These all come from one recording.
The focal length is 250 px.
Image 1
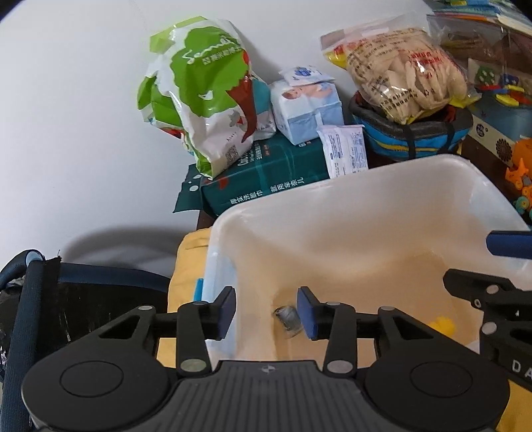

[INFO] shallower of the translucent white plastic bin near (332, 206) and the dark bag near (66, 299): The translucent white plastic bin
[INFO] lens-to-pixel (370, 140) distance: 42 cm
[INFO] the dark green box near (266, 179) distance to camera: 42 cm
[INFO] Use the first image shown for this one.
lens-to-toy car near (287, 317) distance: 28 cm
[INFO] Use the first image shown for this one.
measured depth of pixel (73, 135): 46 cm
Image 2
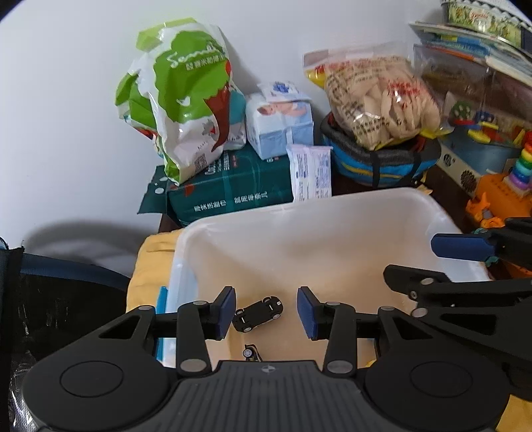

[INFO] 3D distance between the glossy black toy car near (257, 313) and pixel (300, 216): 13 cm
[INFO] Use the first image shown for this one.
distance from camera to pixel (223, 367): 6 cm
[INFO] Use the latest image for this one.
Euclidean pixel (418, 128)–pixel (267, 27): 37 cm
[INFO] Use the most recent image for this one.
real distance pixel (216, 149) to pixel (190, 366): 42 cm
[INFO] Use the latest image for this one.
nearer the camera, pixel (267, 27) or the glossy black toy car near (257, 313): The glossy black toy car near (257, 313)
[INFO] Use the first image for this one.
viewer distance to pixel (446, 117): 34 cm
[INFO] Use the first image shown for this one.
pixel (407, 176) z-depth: 21 cm
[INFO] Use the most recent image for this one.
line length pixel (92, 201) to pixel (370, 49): 84 cm
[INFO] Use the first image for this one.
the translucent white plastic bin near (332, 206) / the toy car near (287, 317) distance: 14 cm
